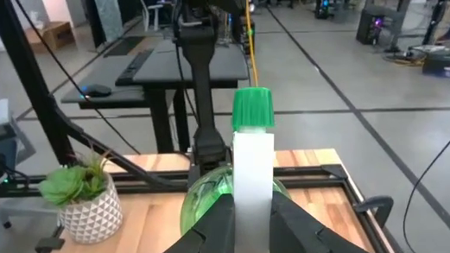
grip width for the green cap (metres)	0.013
viewer distance to the green cap (metres)	0.096
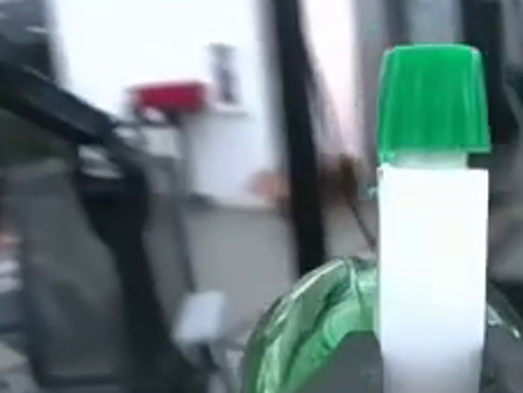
viewer distance to the green cap (metres)	0.096
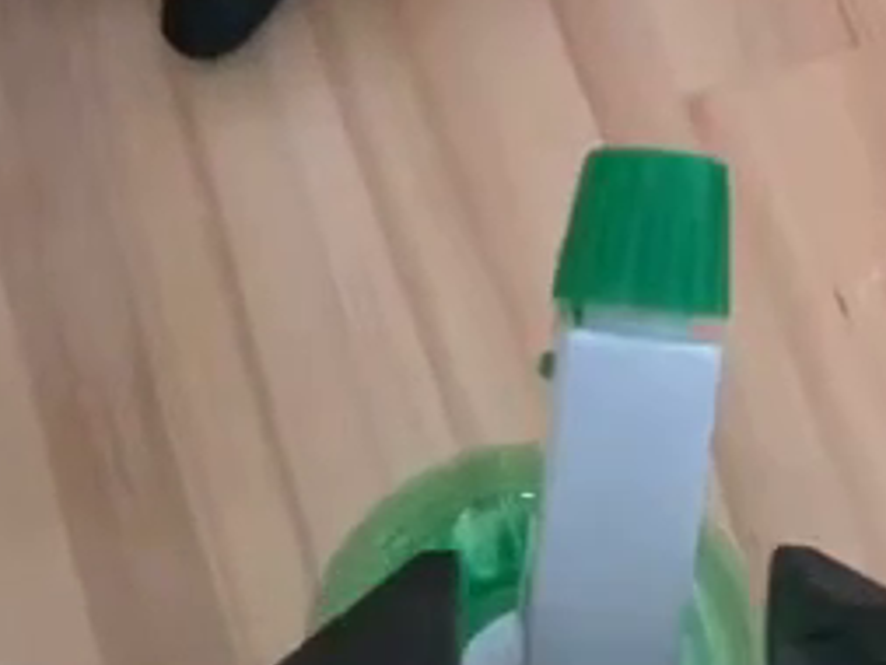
viewer distance to the green cap located at x=646, y=236 (metres)	0.096
